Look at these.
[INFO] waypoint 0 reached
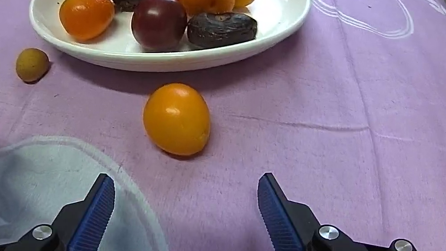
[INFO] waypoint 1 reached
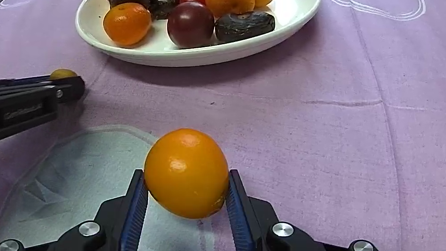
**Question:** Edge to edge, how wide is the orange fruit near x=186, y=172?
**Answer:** Roughly 1.4 inches.

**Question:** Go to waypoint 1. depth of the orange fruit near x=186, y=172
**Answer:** Maybe 4.1 inches.

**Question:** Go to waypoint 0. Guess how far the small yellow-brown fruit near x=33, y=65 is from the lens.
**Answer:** Estimated at 7.0 inches.

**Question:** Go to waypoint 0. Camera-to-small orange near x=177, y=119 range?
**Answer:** The depth is 5.4 inches.

